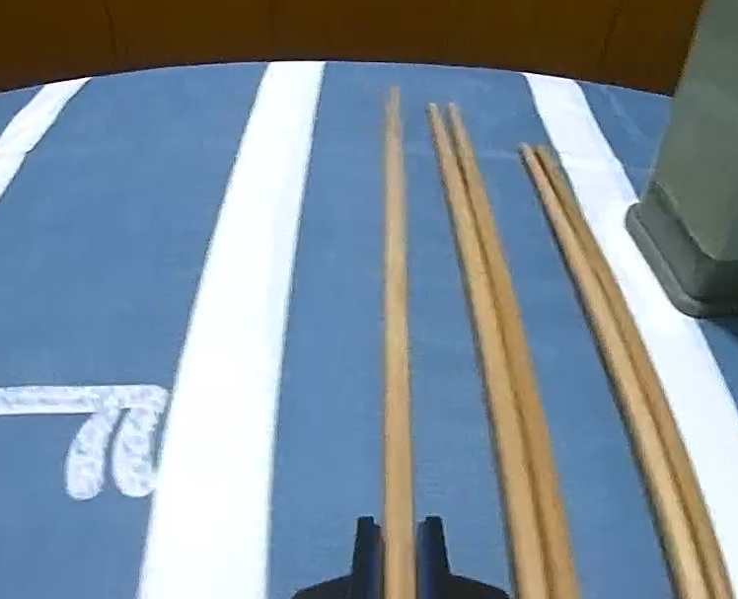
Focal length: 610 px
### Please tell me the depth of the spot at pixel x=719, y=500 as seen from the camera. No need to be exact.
13 centimeters or so.

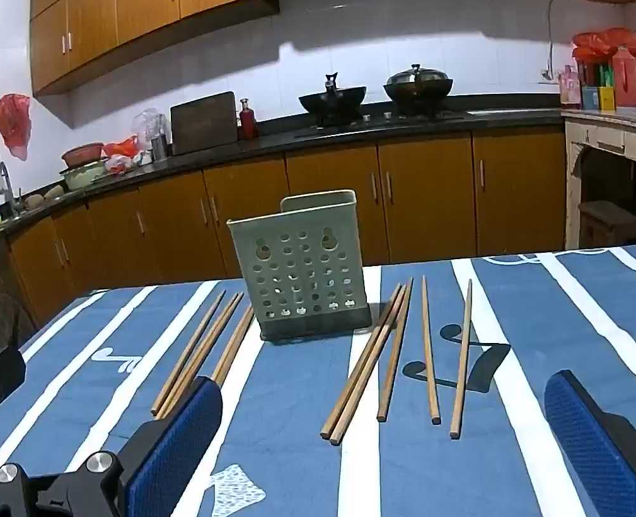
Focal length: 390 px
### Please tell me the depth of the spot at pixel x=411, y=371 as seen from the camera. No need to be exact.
34 centimeters or so.

